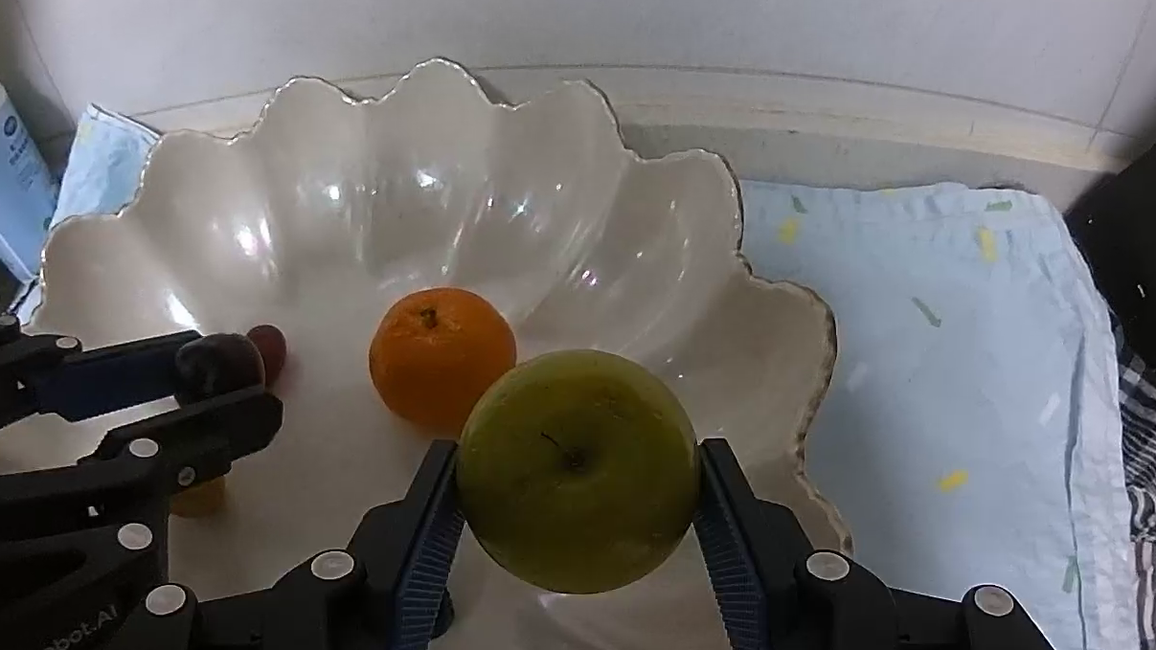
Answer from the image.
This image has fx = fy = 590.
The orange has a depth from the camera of 6.7 inches.
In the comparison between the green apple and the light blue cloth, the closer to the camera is the green apple.
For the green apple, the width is 1.7 inches.
